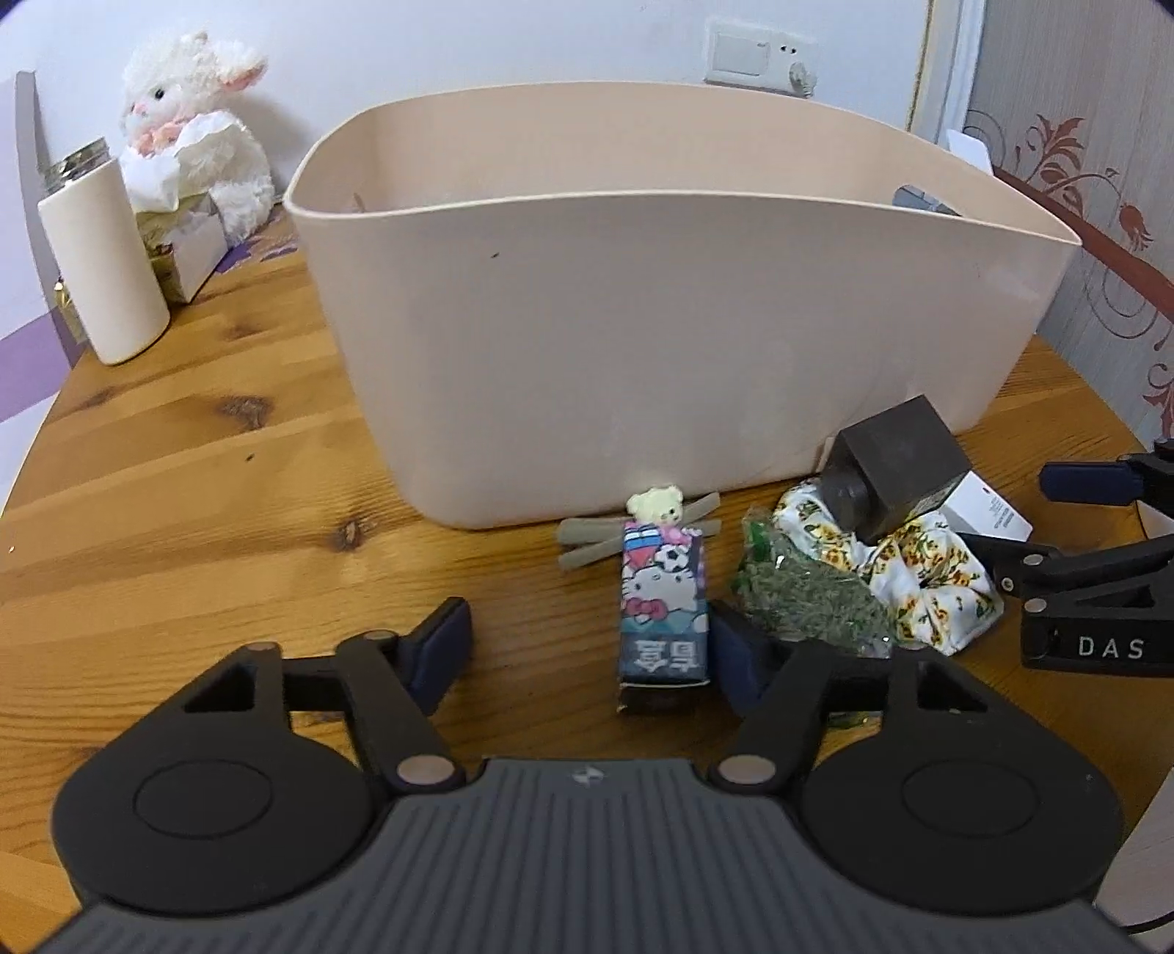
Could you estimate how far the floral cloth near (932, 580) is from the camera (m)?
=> About 0.167 m.
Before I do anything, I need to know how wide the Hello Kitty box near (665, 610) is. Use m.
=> Probably around 0.024 m.
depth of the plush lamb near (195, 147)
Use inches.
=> That's 12.1 in.
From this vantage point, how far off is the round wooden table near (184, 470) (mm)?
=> 211 mm or so.
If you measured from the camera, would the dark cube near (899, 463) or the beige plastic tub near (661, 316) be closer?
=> Should be the beige plastic tub.
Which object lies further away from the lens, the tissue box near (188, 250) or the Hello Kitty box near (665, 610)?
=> The tissue box sits farther back.
